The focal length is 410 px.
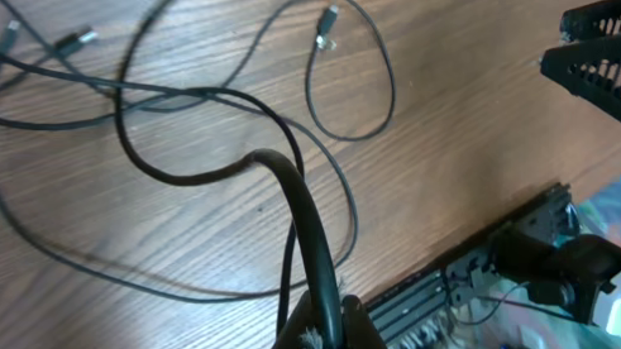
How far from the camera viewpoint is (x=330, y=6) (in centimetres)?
39.7

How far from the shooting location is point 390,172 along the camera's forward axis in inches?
18.45

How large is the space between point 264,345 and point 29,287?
22.7 cm

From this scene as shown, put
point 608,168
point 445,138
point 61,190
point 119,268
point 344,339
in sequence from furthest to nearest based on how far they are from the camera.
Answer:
point 608,168, point 445,138, point 119,268, point 61,190, point 344,339

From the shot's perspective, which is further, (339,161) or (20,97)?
(339,161)

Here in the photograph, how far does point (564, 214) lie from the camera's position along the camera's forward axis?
57.7 cm

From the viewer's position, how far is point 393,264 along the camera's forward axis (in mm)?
499

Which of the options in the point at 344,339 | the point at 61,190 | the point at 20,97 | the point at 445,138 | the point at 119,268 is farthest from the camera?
the point at 445,138

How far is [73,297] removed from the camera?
1.202ft

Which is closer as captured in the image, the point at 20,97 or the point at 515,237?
the point at 20,97

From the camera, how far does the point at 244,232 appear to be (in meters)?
0.415

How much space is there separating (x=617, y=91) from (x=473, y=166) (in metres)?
0.304

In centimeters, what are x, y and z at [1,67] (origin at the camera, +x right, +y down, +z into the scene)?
(-22.6, -7.9, 31.4)

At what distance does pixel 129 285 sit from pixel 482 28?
1.544 feet

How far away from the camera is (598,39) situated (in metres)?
0.212

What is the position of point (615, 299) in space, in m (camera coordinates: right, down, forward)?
(0.289, 0.119, 0.370)

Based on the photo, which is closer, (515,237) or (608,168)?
(515,237)

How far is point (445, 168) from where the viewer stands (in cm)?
50.0

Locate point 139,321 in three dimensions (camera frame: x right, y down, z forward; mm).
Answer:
(-158, 137, 393)

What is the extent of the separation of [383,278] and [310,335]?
44.5cm

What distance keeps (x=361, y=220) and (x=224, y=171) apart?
0.543ft

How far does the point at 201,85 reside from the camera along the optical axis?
1.214ft

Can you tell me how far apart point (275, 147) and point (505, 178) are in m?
0.333
